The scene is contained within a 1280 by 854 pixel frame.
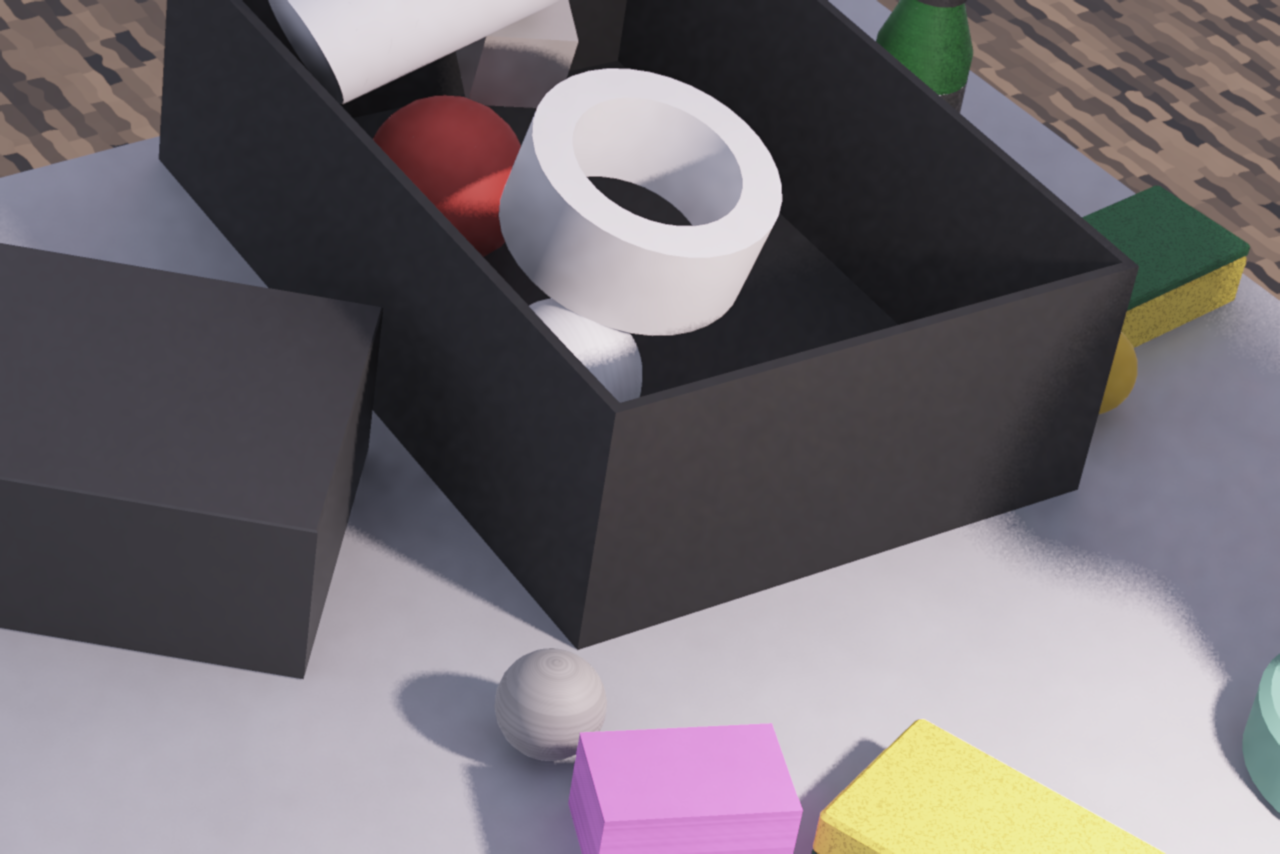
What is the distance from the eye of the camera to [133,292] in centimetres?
133.0

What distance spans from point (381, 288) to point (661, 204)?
0.749ft

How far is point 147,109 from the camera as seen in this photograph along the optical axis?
303.0 centimetres

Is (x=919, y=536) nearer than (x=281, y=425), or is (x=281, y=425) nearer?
(x=281, y=425)

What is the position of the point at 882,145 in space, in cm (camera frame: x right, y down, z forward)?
(11.0, -12.8, 148.9)

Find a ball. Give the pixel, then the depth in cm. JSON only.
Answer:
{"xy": [549, 703], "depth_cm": 122.6}

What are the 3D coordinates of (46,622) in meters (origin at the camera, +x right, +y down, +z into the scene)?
(-0.230, 0.076, 1.267)

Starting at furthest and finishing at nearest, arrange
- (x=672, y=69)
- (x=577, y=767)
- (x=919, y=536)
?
(x=672, y=69), (x=919, y=536), (x=577, y=767)

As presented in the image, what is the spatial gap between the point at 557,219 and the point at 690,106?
0.315 ft

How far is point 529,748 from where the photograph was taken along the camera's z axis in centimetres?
123.5

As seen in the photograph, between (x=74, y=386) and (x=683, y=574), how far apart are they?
25.3cm

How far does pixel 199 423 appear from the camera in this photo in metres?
1.268

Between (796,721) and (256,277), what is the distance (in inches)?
13.92

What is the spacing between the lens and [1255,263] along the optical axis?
3.073 m

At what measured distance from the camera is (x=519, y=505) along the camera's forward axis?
4.327 ft

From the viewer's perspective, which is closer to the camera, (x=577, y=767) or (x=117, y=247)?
(x=577, y=767)

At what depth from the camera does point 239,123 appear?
145.8cm

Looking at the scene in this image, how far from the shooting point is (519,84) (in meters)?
1.494
